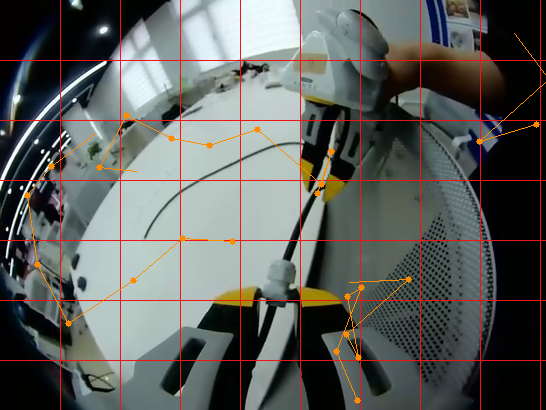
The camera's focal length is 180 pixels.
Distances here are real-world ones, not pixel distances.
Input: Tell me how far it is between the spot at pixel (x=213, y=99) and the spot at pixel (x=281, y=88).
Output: Approx. 591 millimetres.
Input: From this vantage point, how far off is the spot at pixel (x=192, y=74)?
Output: Approx. 1995 millimetres.
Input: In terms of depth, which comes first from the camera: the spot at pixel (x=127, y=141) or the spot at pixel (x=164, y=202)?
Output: The spot at pixel (x=164, y=202).
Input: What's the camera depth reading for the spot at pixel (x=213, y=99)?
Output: Approx. 1180 millimetres.
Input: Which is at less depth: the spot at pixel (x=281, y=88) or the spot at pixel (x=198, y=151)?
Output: The spot at pixel (x=198, y=151).
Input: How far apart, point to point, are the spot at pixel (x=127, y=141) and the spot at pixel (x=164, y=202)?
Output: Approx. 3557 millimetres.
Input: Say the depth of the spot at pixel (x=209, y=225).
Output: Approx. 400 millimetres.
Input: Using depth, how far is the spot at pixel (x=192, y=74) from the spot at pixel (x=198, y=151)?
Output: Approx. 2441 millimetres.
